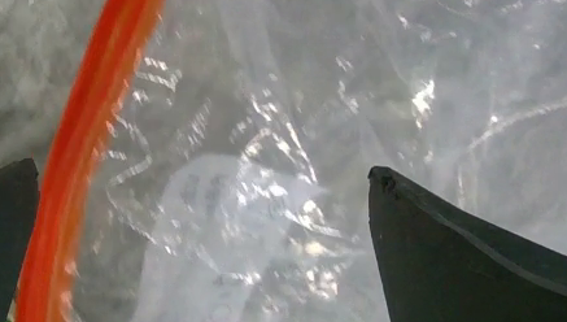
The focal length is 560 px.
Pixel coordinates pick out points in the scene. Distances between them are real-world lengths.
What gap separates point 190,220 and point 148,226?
1.8 centimetres

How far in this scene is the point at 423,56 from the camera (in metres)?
0.205

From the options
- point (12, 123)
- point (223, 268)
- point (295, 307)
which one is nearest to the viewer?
point (12, 123)

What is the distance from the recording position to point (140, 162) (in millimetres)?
215

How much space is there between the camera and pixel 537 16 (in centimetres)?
20.3

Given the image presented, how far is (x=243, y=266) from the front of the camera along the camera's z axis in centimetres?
25.5

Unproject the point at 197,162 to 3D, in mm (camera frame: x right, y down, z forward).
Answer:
(-34, 1, 219)

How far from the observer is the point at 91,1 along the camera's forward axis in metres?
0.175

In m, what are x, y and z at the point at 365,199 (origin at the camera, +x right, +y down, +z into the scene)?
(0.033, 0.015, 0.242)

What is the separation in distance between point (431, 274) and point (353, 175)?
0.124 m

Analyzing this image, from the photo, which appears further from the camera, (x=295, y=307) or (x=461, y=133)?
(x=295, y=307)

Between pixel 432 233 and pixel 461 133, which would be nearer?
pixel 432 233

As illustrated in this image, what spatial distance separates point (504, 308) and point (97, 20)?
13.5 centimetres

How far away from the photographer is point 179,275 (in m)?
0.253

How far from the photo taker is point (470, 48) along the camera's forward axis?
0.206m

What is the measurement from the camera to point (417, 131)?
225mm

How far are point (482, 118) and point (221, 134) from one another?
0.101 meters

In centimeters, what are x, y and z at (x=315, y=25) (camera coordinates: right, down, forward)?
(1.1, -4.7, 19.2)

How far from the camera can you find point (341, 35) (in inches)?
7.71

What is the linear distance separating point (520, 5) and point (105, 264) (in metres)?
0.192

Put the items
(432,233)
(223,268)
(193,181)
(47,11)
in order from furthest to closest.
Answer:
(223,268)
(193,181)
(47,11)
(432,233)

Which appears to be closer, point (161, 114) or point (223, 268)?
point (161, 114)

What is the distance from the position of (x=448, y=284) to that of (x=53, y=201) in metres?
0.123
